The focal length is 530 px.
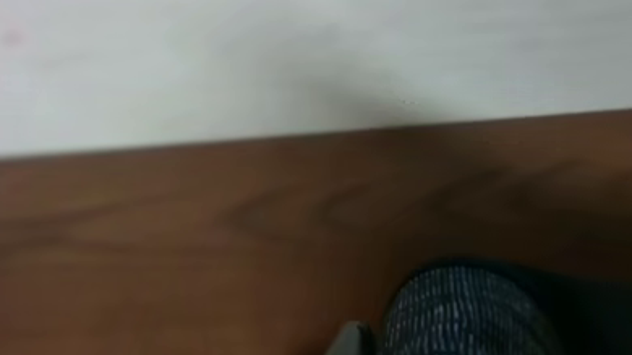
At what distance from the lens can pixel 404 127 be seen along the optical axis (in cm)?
59.4

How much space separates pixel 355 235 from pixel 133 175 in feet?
0.834

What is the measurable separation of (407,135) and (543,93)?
0.157 meters

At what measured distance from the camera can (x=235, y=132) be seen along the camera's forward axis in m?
0.600

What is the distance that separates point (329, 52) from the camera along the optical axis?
0.503 meters

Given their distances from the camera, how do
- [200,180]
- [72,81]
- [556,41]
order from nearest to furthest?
[556,41] < [72,81] < [200,180]

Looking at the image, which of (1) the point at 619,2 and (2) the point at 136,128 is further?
(2) the point at 136,128

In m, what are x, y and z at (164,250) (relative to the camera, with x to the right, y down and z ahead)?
(-0.148, 0.072, 0.544)

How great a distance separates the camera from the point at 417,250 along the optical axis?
0.512 metres

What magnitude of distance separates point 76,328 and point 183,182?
0.170 metres

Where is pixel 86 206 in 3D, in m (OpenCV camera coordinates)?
(-0.238, 0.030, 0.582)

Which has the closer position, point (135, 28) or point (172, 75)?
point (135, 28)

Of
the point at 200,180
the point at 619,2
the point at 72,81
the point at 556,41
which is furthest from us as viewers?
the point at 200,180

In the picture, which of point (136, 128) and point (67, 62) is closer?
point (67, 62)

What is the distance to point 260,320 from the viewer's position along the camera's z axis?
1.623 feet

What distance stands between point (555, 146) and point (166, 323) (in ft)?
1.434

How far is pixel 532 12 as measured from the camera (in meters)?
0.462

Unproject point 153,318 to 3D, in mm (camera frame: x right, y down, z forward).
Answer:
(-148, 130, 508)

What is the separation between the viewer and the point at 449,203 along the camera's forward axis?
1.755ft

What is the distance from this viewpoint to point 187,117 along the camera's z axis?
1.901 feet

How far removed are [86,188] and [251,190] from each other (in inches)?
7.08

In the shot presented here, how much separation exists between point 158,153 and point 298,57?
0.685 ft

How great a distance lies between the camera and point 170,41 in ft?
1.615
